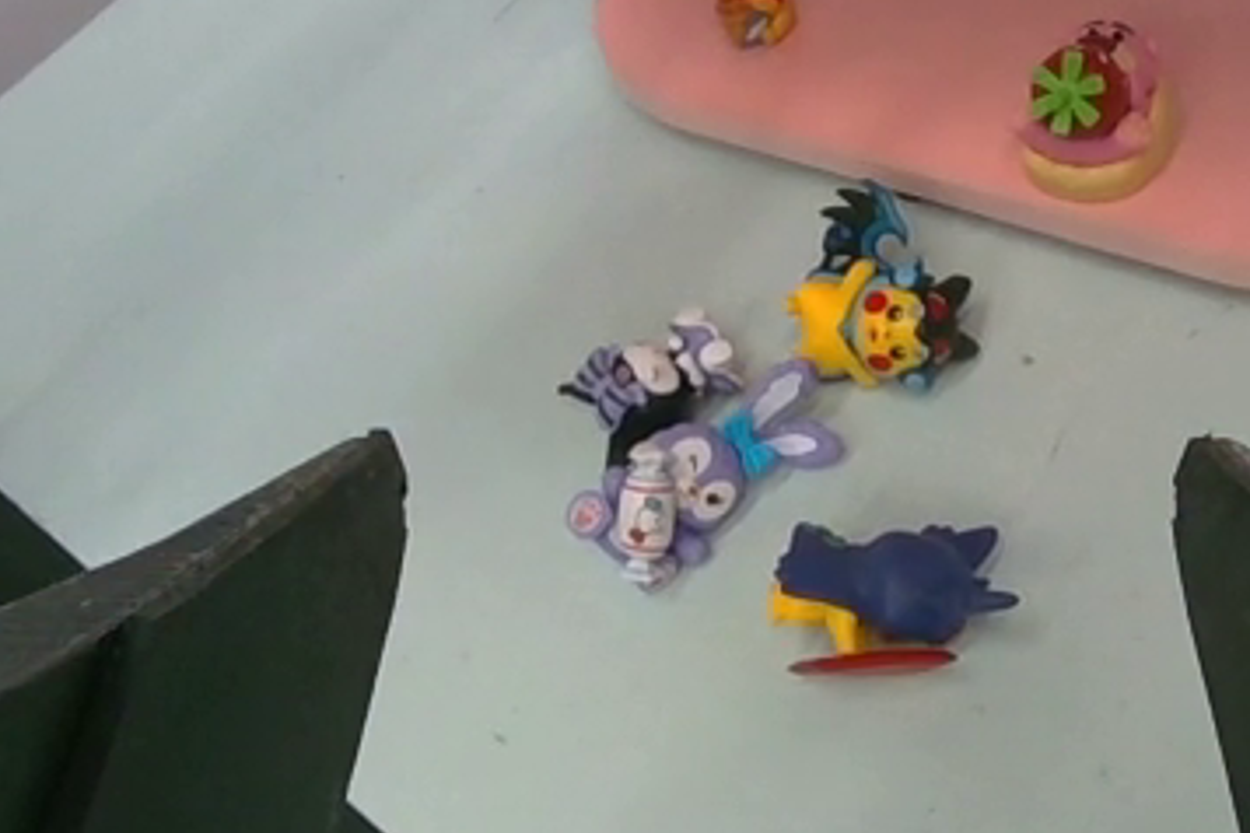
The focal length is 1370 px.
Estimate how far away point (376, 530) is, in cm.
14.1
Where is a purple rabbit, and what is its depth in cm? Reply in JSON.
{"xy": [695, 463], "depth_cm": 44.7}
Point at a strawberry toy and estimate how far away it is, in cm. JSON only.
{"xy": [1087, 106], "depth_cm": 43.2}
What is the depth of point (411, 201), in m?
0.600
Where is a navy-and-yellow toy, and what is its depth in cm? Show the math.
Position in the image: (887, 586)
Opposite edges: (772, 598), (1017, 598)
Span in the image = 1017 - 772 = 245 px
Actual span ≈ 7.2 cm
Depth = focal length * actual span / span in the image = 1370 * 7.2 / 245 = 40.3 cm
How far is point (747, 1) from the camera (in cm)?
54.3
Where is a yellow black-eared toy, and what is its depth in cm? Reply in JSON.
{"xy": [877, 302], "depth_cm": 45.5}
